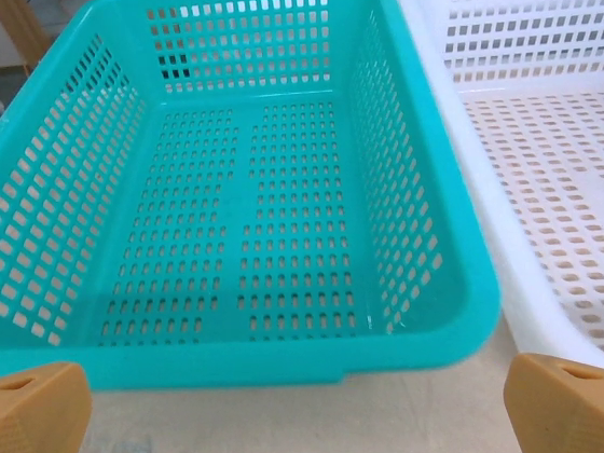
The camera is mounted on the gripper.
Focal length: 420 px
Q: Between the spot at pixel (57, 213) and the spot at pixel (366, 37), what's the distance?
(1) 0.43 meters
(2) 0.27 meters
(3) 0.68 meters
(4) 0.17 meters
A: (2)
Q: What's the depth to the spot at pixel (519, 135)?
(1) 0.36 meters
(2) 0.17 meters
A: (1)
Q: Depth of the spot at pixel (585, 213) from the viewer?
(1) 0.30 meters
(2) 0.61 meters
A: (1)
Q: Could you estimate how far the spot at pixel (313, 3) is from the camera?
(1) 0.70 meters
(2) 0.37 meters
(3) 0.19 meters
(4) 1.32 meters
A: (2)
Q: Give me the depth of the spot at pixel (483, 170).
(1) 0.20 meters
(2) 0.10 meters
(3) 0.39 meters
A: (1)
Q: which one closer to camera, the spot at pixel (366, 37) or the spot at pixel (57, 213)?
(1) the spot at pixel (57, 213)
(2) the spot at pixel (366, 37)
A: (1)
